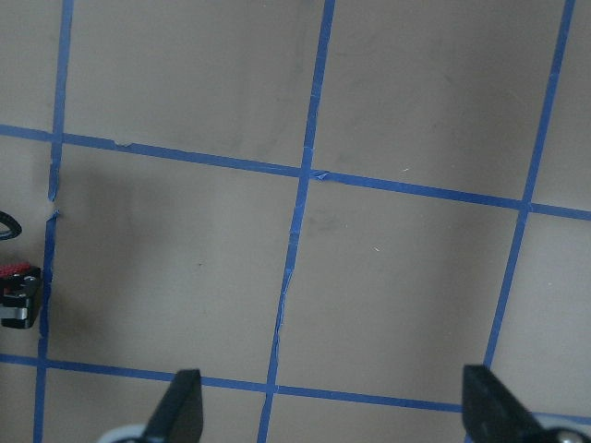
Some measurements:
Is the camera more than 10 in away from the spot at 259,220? Yes.
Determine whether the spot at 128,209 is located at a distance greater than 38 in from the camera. No.
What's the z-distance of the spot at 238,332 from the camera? 18.1 in.
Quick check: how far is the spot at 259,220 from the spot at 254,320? 4.3 in.
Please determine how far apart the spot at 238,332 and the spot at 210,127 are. 8.5 in.
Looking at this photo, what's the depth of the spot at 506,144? 17.4 in.
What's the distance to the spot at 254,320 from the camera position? 18.1 in.
